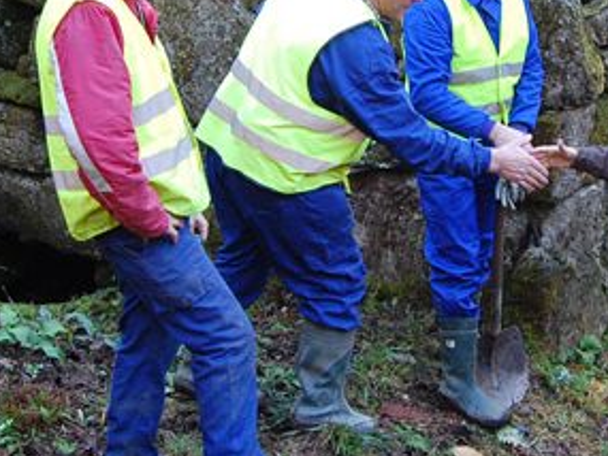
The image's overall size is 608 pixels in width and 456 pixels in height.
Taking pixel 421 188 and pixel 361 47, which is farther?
pixel 421 188

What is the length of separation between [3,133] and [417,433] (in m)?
3.23

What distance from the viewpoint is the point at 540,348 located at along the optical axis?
5.90 m

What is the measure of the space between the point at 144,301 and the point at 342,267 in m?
0.84

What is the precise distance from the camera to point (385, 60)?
4419 millimetres

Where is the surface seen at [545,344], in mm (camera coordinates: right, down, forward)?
(1114, 537, 5916)

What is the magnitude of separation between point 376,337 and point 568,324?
93 cm

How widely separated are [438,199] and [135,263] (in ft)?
5.59

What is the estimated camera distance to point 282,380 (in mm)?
5377

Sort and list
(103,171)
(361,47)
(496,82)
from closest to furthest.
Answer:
(103,171), (361,47), (496,82)

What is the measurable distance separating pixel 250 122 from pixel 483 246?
4.55ft

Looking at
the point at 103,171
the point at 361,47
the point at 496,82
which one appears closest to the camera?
the point at 103,171

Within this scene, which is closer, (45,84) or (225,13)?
(45,84)

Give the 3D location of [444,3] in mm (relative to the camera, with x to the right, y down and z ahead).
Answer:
(562, -898, 5119)

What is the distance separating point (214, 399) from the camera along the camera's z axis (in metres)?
3.98

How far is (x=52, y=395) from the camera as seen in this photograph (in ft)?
16.2

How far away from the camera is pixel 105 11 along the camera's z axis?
373 cm

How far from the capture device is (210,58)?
20.4ft

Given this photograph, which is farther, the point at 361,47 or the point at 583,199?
the point at 583,199

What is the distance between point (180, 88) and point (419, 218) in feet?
4.41

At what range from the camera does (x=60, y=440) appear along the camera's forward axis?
4.70m

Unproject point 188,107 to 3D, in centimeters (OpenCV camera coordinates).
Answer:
(-56, -59, 635)

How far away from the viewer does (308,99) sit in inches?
177
